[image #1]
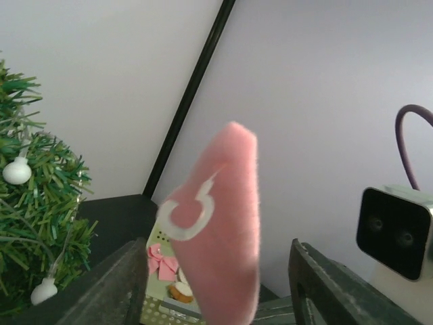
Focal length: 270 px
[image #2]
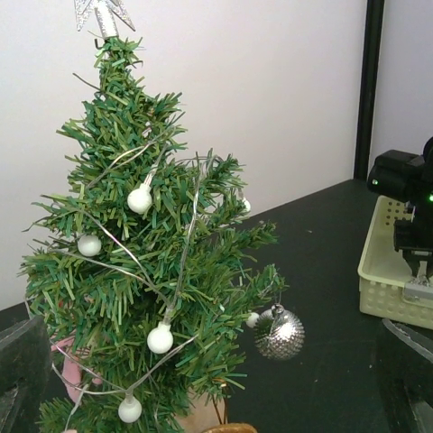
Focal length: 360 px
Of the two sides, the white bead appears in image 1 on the left.
